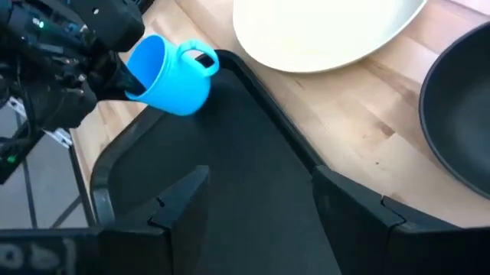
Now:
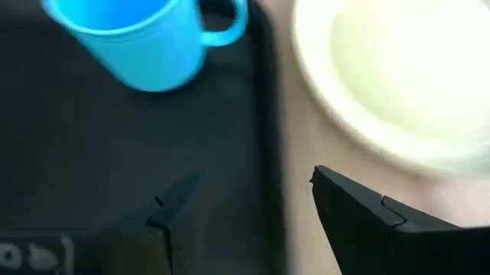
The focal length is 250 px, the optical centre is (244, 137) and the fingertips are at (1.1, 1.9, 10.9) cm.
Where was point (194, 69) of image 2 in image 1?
[206, 92]
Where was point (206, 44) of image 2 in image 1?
[206, 75]
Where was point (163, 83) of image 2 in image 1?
[195, 107]
